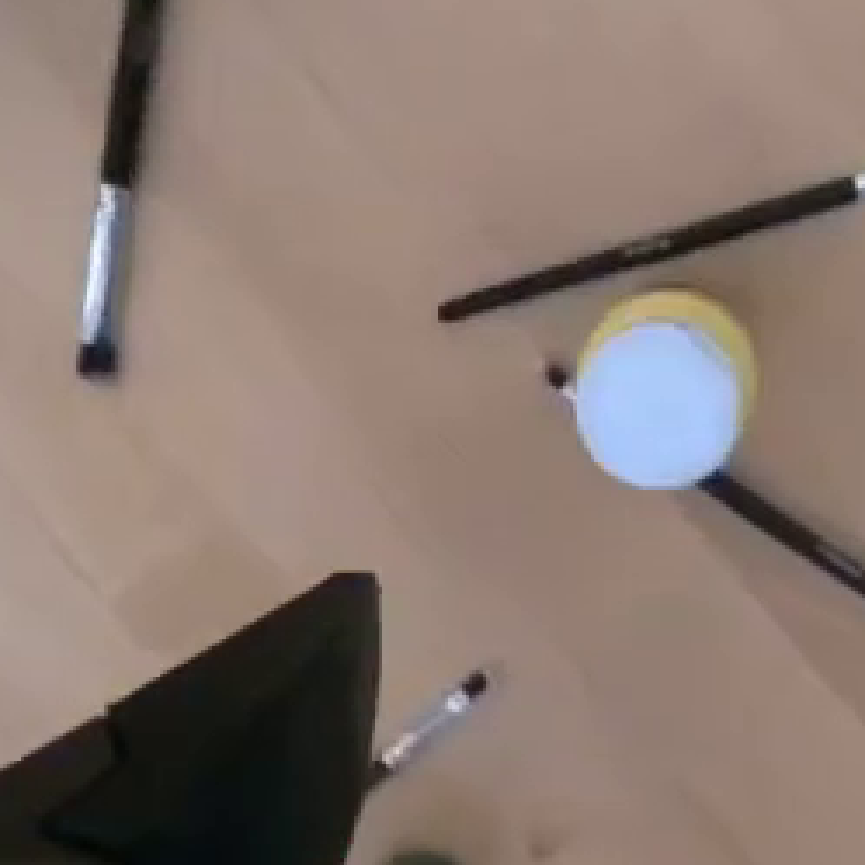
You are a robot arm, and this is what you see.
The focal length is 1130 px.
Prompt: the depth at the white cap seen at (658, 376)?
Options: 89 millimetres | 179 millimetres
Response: 179 millimetres

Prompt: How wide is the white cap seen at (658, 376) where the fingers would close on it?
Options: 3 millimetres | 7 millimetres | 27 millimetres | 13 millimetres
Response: 27 millimetres

